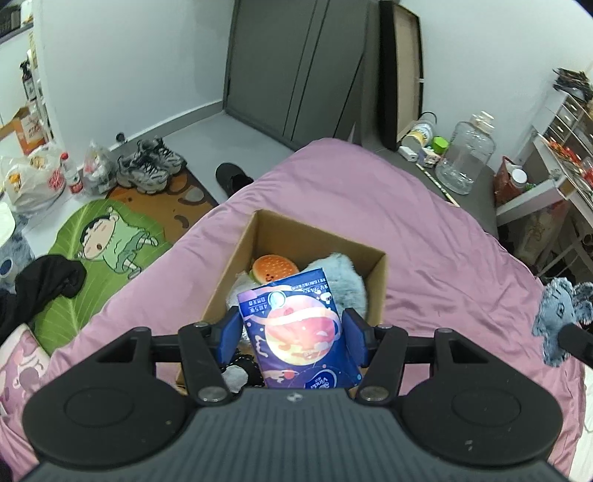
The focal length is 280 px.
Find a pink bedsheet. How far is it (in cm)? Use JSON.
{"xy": [451, 275], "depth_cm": 41.1}
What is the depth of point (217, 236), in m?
0.370
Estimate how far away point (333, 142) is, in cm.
56.6
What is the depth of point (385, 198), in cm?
48.5
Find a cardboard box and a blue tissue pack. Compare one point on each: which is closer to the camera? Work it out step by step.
Cardboard box: at (268, 233), depth ≈ 31.7 cm
Blue tissue pack: at (291, 320), depth ≈ 13.1 cm
Comparison: 13.1 < 31.7
Answer: blue tissue pack
